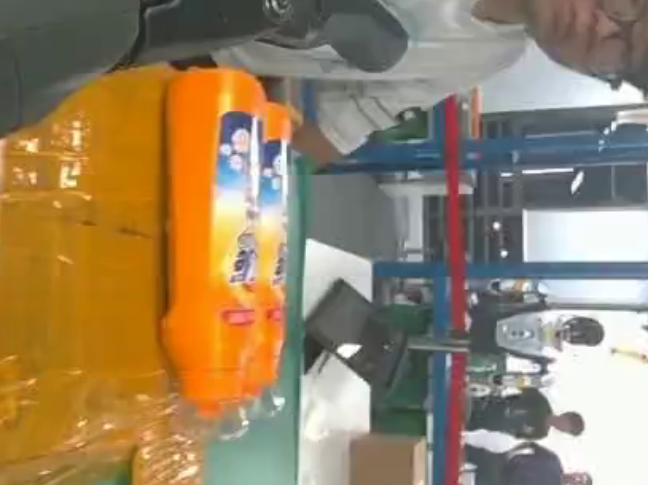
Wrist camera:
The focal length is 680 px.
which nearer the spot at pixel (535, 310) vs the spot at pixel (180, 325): The spot at pixel (180, 325)
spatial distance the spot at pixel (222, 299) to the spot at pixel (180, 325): 1.5in
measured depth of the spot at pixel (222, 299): 19.7in
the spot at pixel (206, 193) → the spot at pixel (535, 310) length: 133.0in
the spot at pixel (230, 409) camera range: 20.9in
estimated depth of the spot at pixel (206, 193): 19.6in
